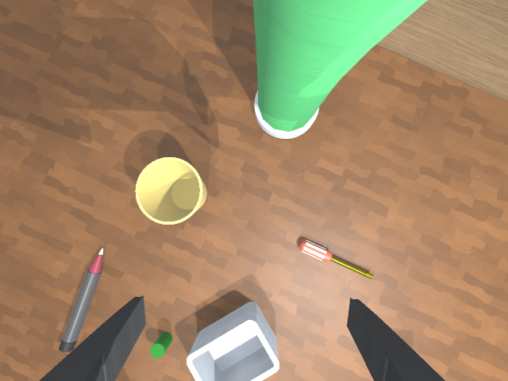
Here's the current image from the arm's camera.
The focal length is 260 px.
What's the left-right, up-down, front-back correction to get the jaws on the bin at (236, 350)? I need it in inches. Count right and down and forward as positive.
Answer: (-0.7, +8.1, +7.1)
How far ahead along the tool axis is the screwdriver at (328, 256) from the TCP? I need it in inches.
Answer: 7.8
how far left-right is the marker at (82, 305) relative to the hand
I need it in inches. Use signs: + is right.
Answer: -8.9
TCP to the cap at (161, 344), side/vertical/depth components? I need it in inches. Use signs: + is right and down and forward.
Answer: (-4.5, +7.0, +6.4)
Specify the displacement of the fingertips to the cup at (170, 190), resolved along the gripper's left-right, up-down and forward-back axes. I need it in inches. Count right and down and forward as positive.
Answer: (-4.4, -0.3, +9.4)
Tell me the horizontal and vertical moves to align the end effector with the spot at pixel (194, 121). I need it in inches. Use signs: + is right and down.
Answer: (-3.1, -4.1)
